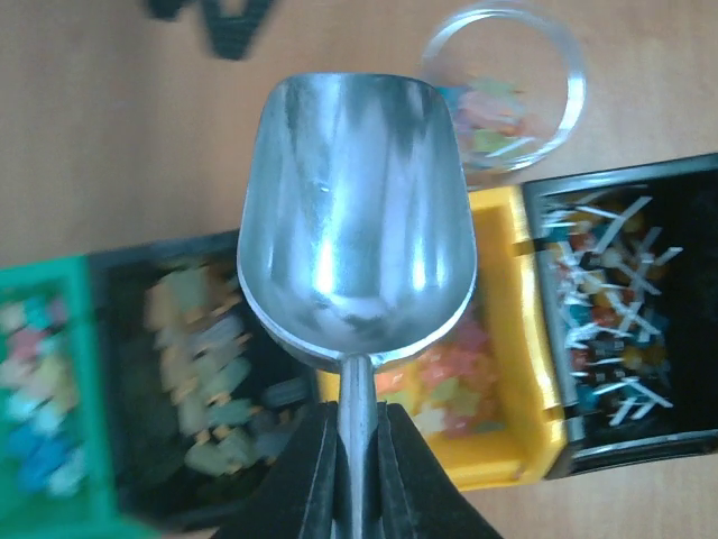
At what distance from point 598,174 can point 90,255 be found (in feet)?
0.92

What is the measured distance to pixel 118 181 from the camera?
321 mm

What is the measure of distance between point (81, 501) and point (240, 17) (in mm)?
313

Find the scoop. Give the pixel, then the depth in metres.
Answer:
[359,215], 0.119 metres

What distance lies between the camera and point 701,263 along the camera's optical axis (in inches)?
10.25

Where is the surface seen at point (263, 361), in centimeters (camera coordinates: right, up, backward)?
(-6.4, -6.2, -30.8)

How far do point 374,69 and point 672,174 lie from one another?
0.669 ft

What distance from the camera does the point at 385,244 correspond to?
115 mm

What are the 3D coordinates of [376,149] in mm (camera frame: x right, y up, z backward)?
(6, 35, -126)

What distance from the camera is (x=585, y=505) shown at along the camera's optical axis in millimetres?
303

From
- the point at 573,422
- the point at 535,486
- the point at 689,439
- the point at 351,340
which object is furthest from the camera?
the point at 535,486

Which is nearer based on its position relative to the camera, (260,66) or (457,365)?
(457,365)

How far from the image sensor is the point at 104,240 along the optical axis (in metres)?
0.32

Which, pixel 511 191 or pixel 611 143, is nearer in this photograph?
pixel 511 191

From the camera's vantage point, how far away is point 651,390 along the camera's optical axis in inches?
11.48

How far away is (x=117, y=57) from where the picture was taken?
1.069 ft

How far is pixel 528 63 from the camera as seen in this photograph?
31.9 cm

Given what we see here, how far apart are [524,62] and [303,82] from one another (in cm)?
25.0
